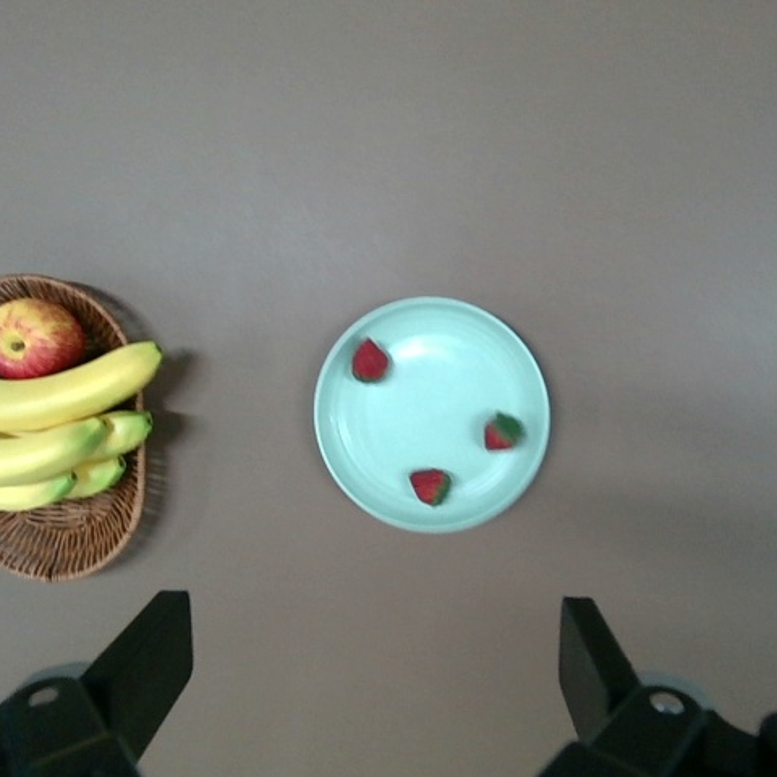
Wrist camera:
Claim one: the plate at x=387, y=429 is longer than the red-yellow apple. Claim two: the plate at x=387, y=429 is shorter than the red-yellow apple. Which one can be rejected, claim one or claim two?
claim two
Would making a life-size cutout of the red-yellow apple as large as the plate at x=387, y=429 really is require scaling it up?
yes
